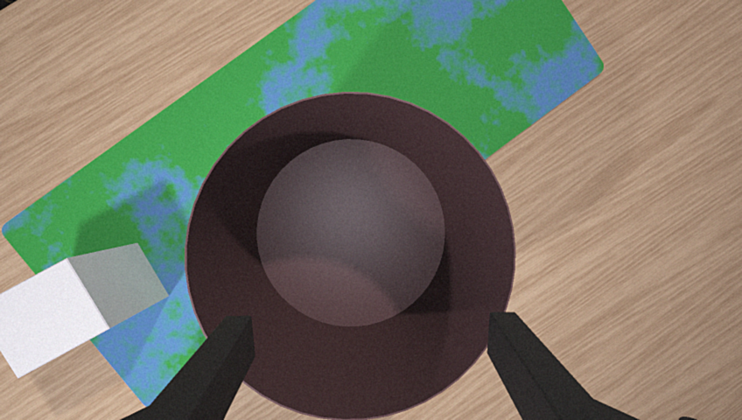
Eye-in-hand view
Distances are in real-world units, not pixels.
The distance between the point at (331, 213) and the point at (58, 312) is 8.8 inches.
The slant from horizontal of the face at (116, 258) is 90 deg.
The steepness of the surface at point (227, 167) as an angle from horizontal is 90 deg.
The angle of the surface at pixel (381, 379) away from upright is 1 deg.
